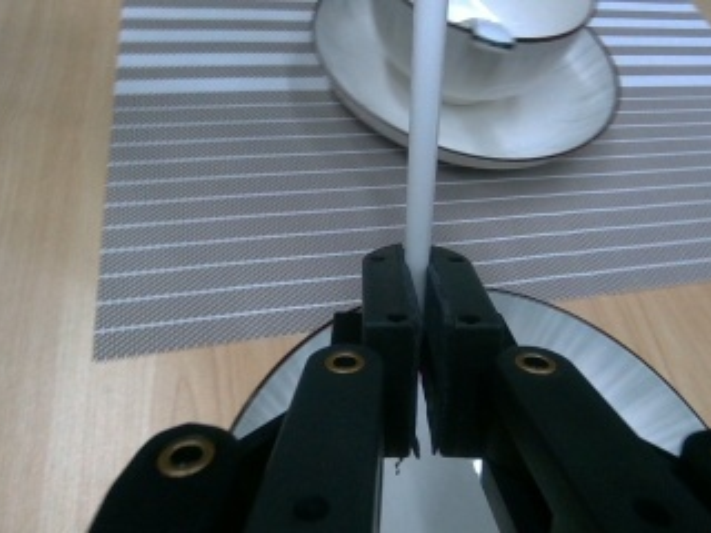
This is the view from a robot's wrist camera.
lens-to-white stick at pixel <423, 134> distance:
9.2 centimetres
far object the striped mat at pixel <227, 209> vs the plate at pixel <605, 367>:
The striped mat
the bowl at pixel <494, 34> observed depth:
19.0 centimetres
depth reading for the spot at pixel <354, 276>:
22.4 centimetres
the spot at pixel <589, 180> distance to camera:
27.8 centimetres
